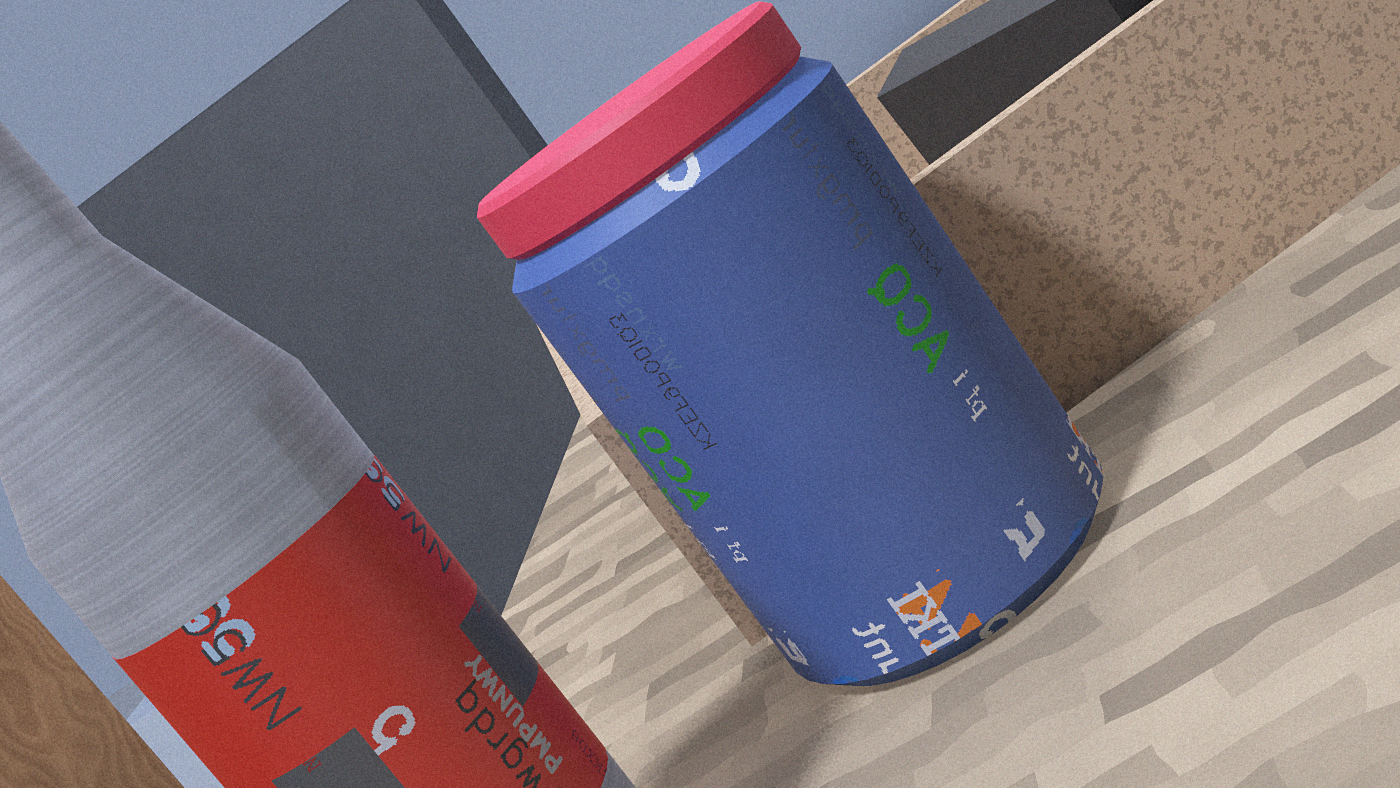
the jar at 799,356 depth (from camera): 346 mm
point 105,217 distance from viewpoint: 2648 mm
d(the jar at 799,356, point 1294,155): 182 mm
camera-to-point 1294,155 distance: 450 mm
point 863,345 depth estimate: 349 mm
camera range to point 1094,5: 502 mm
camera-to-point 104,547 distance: 286 mm
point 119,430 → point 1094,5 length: 330 mm
